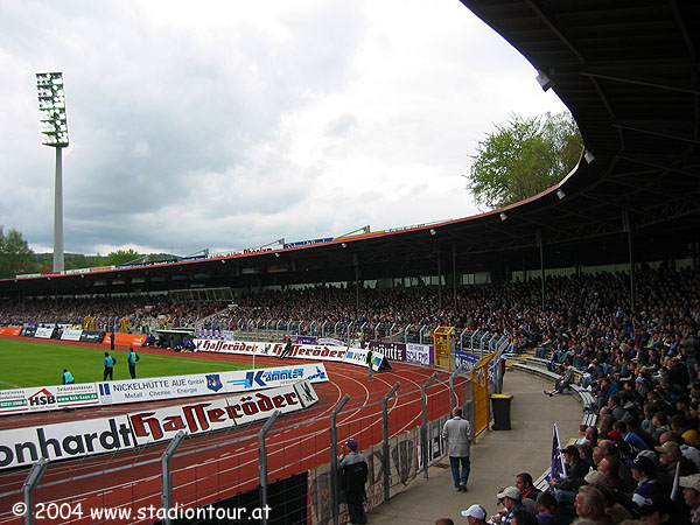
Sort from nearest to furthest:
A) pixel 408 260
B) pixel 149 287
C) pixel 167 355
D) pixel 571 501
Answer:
pixel 571 501
pixel 167 355
pixel 408 260
pixel 149 287

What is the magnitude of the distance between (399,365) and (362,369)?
7.74 feet

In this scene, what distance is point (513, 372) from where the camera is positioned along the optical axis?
983 inches

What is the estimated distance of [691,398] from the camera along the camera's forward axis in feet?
34.7

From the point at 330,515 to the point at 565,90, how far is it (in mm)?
8893

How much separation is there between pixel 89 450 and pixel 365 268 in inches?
1545

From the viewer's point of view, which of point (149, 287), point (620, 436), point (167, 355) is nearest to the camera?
point (620, 436)

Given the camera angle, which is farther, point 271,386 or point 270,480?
point 271,386

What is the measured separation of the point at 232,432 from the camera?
587 inches

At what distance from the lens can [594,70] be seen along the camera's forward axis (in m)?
9.29

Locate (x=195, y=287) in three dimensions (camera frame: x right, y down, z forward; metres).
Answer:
(-18.34, 2.98, 63.94)

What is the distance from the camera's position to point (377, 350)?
109 ft

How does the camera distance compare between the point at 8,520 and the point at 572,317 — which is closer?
the point at 8,520

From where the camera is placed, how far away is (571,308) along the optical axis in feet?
92.2

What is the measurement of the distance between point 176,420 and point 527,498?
997cm

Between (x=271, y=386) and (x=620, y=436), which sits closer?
(x=620, y=436)

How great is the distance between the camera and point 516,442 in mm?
13375

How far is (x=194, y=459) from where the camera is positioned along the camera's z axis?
13000 mm

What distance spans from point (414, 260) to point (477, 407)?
3207cm

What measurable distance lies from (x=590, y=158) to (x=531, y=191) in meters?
37.2

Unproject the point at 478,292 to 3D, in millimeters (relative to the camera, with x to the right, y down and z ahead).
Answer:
(8956, 2067, 37438)

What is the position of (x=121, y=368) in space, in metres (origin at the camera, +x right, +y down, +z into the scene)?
(-13.36, 6.18, 31.56)

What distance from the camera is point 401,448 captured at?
1030cm
